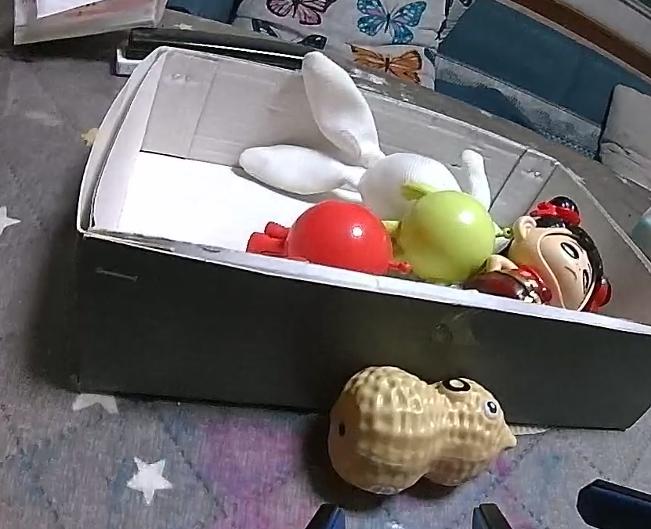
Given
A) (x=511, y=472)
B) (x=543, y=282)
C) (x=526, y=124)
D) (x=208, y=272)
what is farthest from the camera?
(x=526, y=124)

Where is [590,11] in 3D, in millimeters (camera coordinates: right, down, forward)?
(1121, -1204, 2266)

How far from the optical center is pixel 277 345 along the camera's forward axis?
0.201 meters

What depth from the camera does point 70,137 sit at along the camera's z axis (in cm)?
34.3

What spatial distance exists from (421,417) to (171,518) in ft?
0.301

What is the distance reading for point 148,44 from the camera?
436mm

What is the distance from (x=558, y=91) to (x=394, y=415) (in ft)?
6.622

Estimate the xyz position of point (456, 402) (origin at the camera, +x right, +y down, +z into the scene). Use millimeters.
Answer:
(47, 50, 203)

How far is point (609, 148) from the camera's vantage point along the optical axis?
6.246ft

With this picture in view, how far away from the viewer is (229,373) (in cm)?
20.8

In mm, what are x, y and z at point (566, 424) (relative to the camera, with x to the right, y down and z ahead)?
(122, 79, 268)

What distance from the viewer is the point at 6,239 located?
25.7 centimetres

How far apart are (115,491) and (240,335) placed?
0.226 ft

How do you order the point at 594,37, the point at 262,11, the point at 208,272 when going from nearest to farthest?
the point at 208,272 → the point at 262,11 → the point at 594,37

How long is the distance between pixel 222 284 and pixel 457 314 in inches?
3.23

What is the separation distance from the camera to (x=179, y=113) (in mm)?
333

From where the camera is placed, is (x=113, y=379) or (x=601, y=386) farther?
(x=601, y=386)

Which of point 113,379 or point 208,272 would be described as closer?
point 208,272

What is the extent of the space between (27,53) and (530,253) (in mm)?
434

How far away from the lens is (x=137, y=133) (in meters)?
0.302

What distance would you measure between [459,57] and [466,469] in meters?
1.880

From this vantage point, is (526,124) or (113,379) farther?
(526,124)

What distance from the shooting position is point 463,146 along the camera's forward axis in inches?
14.80
